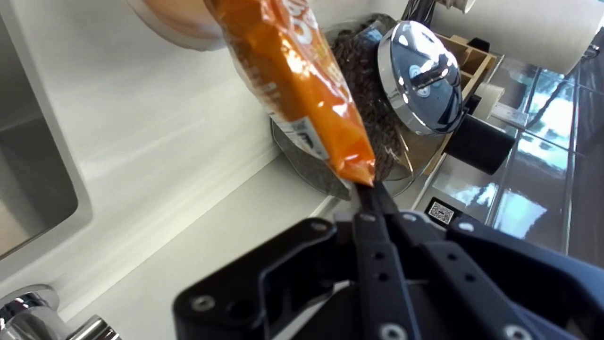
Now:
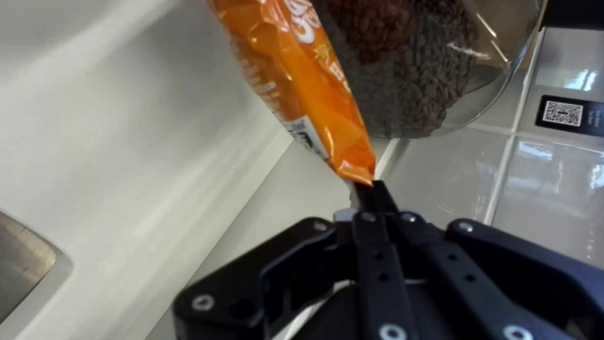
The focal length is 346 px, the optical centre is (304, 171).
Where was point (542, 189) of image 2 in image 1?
hidden
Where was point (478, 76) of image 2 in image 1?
[397, 171]
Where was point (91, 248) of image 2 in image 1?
[107, 210]
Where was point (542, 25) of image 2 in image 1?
[444, 151]
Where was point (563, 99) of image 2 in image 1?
[444, 204]
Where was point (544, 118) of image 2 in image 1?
[429, 212]
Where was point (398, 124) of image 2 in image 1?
[337, 186]
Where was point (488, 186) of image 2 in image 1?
hidden
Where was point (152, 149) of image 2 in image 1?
[172, 153]
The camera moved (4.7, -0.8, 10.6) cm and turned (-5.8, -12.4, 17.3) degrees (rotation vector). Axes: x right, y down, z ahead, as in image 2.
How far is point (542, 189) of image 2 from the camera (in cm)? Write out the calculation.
Match in image 1: hidden, so can't triangulate
Estimated depth: about 31.1 cm
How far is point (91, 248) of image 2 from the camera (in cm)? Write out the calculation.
Match in image 1: (107, 210)
Lens distortion: small
Corrected for the turn = (107, 210) rotated by (5.8, 12.4, -17.3) degrees = (210, 214)
Parallax in x = 210 - 91 = 119 px
Pixels from centre = 210 - 304 = -94 px
Depth = (focal length * move right - pixels from centre * move ahead) / parallax = (346 * 4.7 - (-94) * 10.6) / 119 = (1626.2 - (-996.4)) / 119 = 2622.6 / 119 = 22.0 cm
